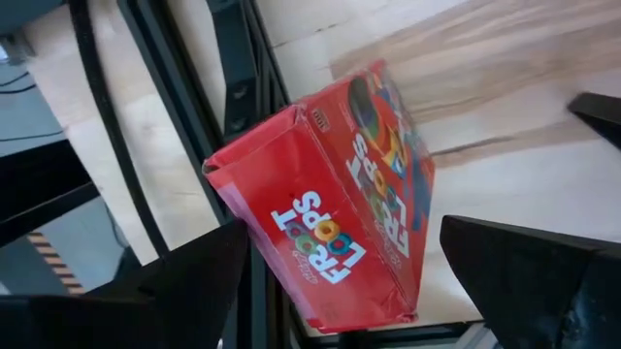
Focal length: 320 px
What distance lies between the red cereal box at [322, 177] and the tips of the gripper (m)?
0.027
